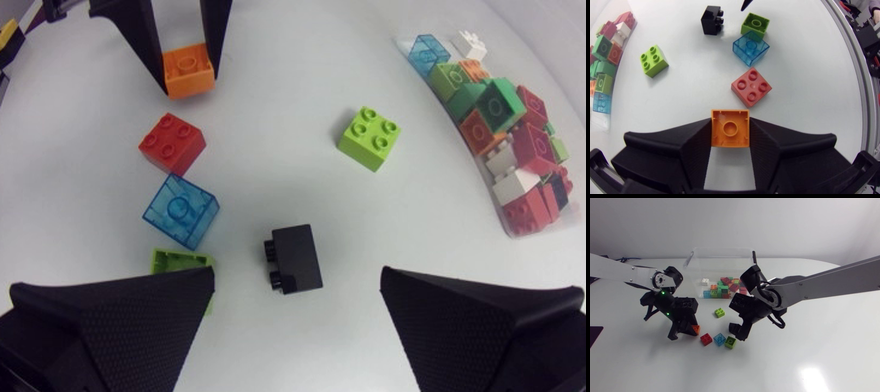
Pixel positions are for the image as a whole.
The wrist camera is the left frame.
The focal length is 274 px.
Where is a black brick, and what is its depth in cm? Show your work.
Pixel: (294, 258)
Edges: (287, 227), (297, 292)
Span in the image = √((297 − 287)² + (292 − 227)²) = 66 px
Actual span ≈ 3.1 cm
Depth = focal length × actual span / span in the image = 274 × 3.1 / 66 = 12.9 cm
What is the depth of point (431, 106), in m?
0.212
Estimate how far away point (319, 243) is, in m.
0.162
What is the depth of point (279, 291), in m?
0.150
